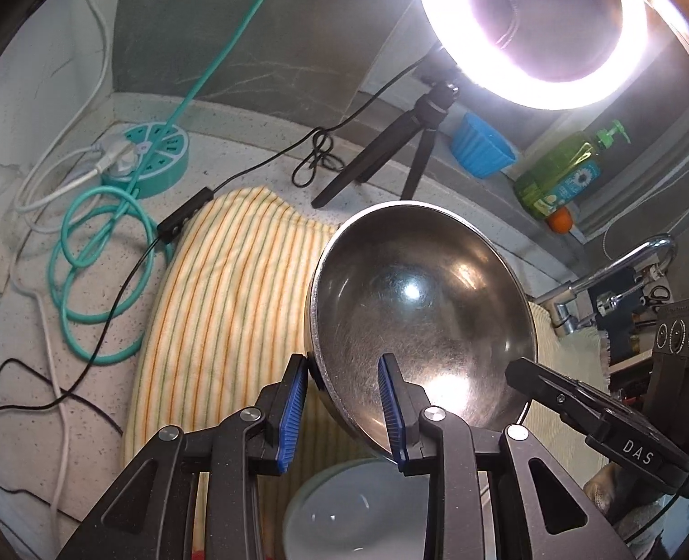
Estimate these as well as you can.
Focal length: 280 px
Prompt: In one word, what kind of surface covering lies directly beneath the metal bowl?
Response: Cloth

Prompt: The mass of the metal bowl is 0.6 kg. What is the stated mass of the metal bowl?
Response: 0.6 kg

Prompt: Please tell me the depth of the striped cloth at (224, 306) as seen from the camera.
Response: 7.9 inches

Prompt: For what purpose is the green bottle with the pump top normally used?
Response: It is normally used to dispense liquid soap.

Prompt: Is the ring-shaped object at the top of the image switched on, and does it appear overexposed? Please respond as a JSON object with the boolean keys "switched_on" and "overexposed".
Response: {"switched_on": true, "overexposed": true}

